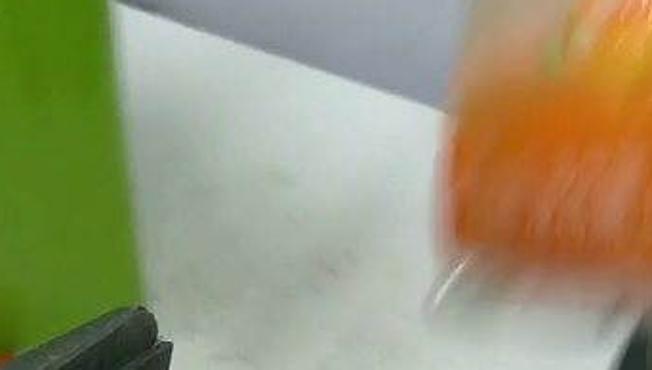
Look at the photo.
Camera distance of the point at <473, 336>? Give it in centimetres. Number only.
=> 58.2
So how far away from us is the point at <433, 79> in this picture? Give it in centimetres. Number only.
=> 87.2
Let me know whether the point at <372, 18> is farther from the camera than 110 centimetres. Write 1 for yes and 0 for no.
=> 0
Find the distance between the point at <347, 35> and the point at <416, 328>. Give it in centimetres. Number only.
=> 41.3
